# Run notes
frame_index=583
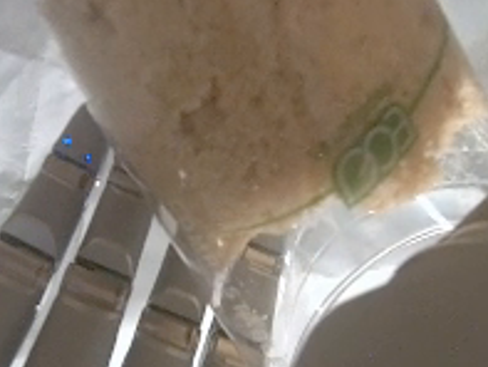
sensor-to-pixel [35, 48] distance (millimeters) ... 530
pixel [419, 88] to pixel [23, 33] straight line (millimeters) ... 496
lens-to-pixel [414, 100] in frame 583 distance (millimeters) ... 104
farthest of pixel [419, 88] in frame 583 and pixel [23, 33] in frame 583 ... pixel [23, 33] in frame 583
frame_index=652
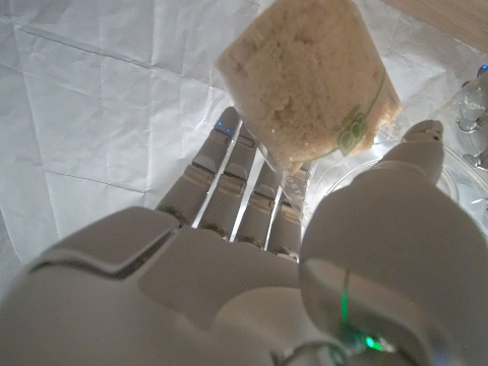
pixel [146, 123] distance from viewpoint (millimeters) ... 587
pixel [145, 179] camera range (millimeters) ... 656
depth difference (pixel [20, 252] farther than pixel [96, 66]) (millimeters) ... 249
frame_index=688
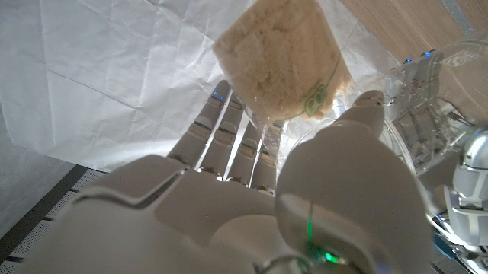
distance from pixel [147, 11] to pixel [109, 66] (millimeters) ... 200
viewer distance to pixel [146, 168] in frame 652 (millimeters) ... 642
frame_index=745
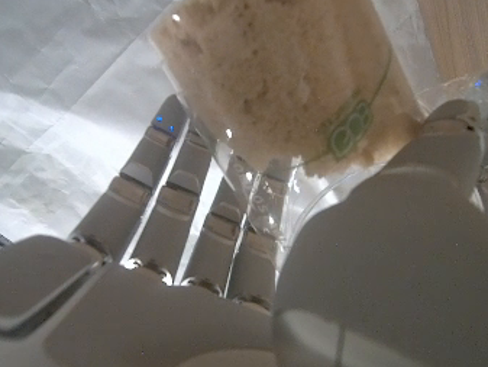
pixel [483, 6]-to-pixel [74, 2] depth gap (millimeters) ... 66
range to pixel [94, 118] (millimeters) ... 521
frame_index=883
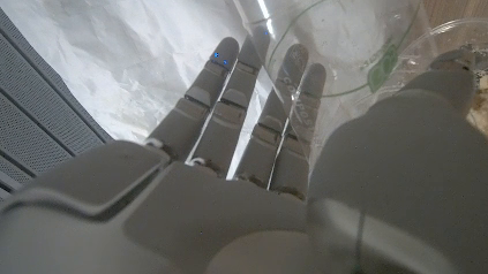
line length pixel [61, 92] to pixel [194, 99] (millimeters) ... 1520
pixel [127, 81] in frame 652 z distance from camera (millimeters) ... 548
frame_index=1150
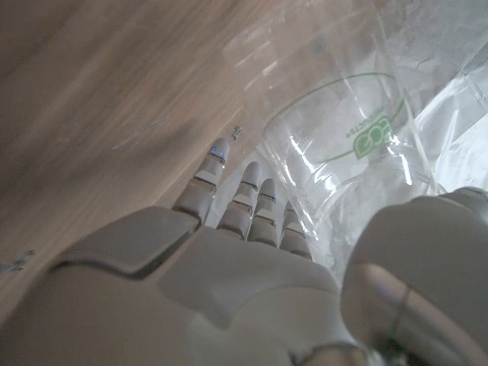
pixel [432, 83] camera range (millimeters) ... 505
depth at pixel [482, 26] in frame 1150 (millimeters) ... 488
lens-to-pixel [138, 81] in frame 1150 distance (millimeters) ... 121
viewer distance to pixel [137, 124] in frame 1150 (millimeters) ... 147
